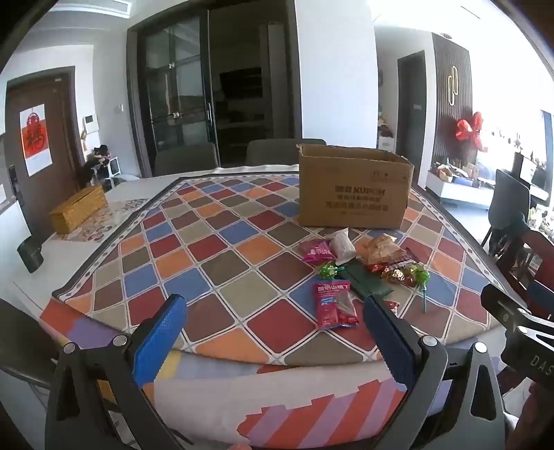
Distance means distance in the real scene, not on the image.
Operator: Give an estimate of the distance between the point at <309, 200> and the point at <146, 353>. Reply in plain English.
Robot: The segment joining the point at <309, 200> and the point at <146, 353> has a length of 37.9 cm.
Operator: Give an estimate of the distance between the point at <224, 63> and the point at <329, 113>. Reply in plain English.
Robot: The segment joining the point at <224, 63> and the point at <329, 113> has a length of 142.1 cm.
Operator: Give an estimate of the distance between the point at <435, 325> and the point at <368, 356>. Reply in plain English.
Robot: The segment joining the point at <435, 325> and the point at <368, 356> has a length of 11.5 cm.
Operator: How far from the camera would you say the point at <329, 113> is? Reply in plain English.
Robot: From the lens, the point at <329, 113> is about 135.0 cm away.
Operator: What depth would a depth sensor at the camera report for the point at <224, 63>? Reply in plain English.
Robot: The distance from the camera to the point at <224, 63> is 172.8 cm.
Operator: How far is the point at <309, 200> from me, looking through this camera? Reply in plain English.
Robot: The estimated depth of the point at <309, 200> from the camera is 40.4 cm.
